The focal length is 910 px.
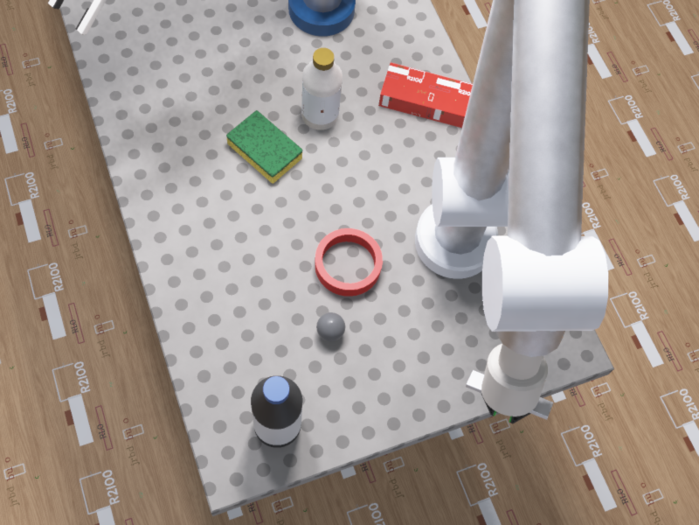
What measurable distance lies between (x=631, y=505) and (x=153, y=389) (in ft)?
3.382

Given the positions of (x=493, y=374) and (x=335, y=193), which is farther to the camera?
(x=335, y=193)

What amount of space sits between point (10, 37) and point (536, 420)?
5.171 feet

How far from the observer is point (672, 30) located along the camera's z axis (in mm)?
2428

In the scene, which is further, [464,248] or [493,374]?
[464,248]

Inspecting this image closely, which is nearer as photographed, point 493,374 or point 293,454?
point 493,374

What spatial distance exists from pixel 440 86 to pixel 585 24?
590 mm

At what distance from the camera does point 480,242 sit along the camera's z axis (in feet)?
4.268

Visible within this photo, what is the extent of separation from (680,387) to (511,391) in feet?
3.981

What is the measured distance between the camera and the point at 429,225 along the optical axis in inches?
51.47

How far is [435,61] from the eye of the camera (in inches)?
57.86

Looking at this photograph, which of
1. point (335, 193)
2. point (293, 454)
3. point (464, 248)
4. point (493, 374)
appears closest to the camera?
point (493, 374)

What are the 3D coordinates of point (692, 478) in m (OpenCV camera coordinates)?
(0.726, 0.456, 1.933)

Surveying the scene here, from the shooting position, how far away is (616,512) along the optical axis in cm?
189.3

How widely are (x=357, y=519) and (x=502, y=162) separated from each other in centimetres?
100.6

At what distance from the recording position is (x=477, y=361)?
1.264 metres

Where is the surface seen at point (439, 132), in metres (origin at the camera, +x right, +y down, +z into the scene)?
(0.140, -0.201, 1.415)

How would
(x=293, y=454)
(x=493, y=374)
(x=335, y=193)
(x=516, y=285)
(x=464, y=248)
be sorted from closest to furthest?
(x=516, y=285), (x=493, y=374), (x=293, y=454), (x=464, y=248), (x=335, y=193)

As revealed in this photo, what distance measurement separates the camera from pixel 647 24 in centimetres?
243.1

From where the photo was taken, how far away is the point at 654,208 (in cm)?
219.9

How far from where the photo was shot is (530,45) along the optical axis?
0.823 m

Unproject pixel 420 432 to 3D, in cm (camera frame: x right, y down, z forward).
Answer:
(9.5, 22.7, 121.8)

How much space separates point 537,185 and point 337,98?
22.77 inches
